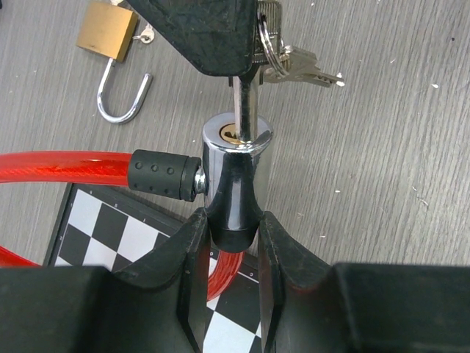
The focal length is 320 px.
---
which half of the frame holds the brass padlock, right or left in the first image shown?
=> left
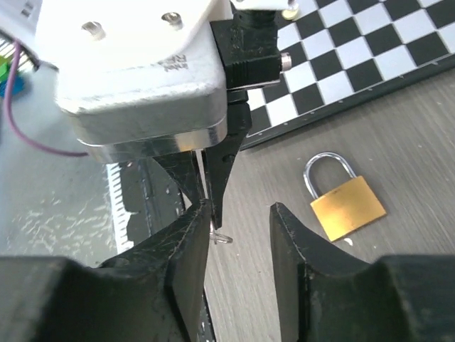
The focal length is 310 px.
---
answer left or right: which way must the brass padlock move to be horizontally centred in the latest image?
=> left
